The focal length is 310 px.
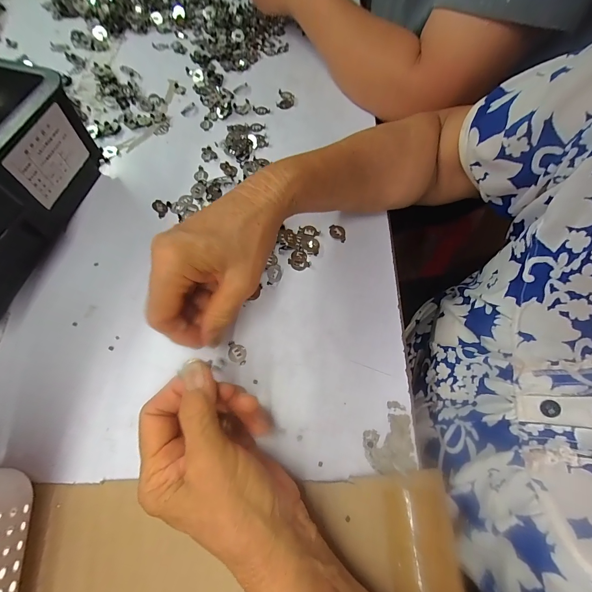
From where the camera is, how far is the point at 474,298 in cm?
30.0

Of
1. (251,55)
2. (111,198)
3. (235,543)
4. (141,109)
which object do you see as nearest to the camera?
(235,543)

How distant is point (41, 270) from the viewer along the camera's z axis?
314 millimetres

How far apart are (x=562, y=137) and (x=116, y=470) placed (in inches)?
16.26

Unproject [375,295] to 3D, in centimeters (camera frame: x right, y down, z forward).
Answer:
(7.8, -0.1, 30.9)

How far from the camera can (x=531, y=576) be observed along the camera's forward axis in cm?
20.7

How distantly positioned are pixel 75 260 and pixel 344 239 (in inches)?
10.88

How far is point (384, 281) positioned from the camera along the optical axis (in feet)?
1.038

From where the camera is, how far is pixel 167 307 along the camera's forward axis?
0.697 ft

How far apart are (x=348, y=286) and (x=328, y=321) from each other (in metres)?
0.044

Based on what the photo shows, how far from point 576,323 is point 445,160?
189 mm

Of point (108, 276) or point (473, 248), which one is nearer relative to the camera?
point (108, 276)

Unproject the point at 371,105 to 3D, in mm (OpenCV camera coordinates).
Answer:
(95, -241, 397)

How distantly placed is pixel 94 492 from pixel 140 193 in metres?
0.291

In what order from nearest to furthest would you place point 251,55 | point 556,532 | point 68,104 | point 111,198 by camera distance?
point 556,532
point 68,104
point 111,198
point 251,55

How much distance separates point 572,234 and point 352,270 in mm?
171

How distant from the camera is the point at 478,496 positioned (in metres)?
0.246

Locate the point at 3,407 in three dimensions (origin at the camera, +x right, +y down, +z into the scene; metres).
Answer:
(-0.247, 0.094, 0.265)

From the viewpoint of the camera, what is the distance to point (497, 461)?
0.753 feet

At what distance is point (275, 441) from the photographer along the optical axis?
0.829ft

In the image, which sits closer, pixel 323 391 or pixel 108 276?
pixel 323 391

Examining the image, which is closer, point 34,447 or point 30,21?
point 34,447

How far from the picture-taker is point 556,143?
0.226m
